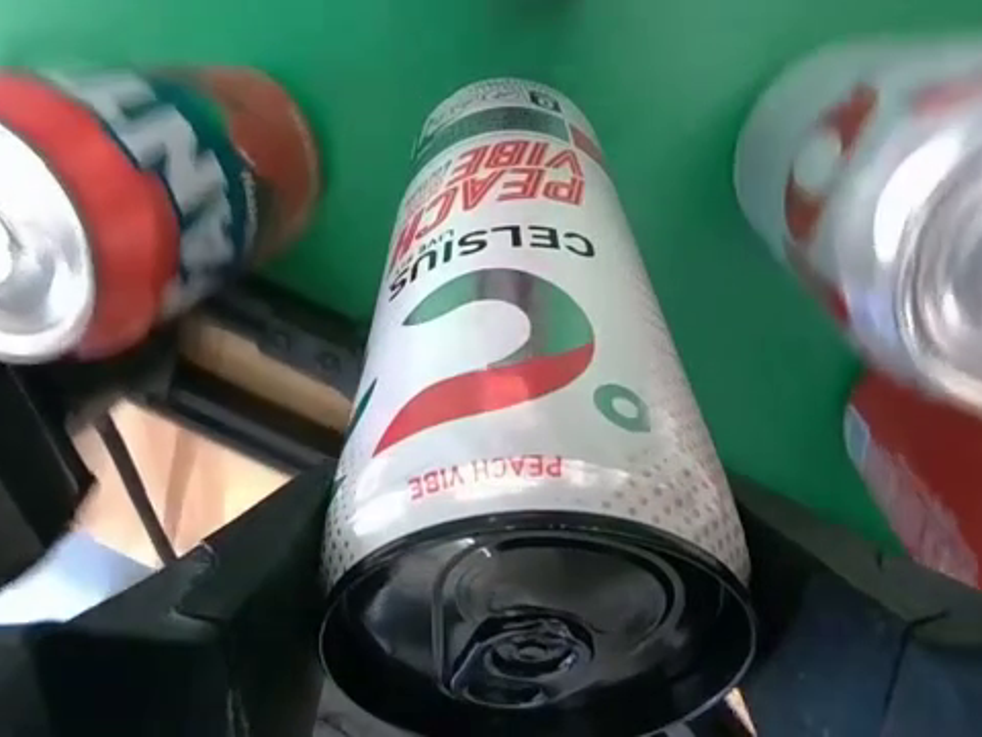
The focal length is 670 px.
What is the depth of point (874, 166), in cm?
11.5
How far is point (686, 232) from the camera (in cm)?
23.4
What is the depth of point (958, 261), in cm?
11.0
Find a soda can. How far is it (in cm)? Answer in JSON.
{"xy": [539, 561], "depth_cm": 7.0}
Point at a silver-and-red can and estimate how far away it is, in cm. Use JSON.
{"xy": [70, 197], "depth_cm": 13.6}
